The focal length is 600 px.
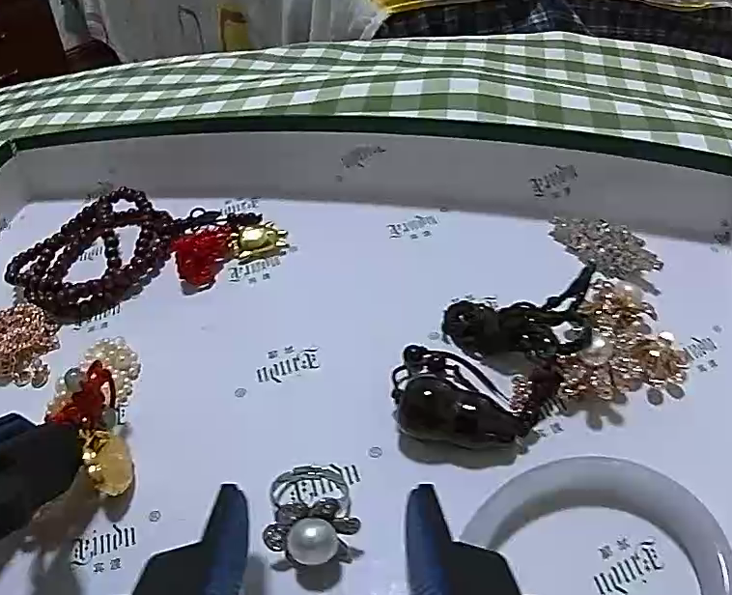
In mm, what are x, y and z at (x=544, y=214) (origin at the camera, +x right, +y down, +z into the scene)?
(68, -32, 219)

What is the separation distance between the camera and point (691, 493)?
122 mm

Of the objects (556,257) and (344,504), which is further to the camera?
(556,257)

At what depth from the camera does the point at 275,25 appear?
0.559m

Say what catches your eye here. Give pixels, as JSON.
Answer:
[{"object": "silver pearl ring", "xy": [314, 530]}]

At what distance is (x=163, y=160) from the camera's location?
9.61 inches

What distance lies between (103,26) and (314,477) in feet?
5.758

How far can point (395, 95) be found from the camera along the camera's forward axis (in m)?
0.298

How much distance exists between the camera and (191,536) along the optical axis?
0.135 meters

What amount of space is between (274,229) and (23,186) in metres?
0.153

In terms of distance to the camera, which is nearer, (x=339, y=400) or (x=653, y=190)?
(x=339, y=400)

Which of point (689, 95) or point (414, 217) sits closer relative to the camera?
point (414, 217)

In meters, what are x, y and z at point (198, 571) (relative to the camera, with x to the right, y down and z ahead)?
(-0.026, 0.042, 0.083)

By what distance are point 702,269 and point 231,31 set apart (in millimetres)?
631

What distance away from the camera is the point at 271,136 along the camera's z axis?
0.229 metres

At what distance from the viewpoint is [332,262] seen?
20.9 centimetres

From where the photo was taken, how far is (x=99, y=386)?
15.3 cm

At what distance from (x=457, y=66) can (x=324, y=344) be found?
0.911 ft
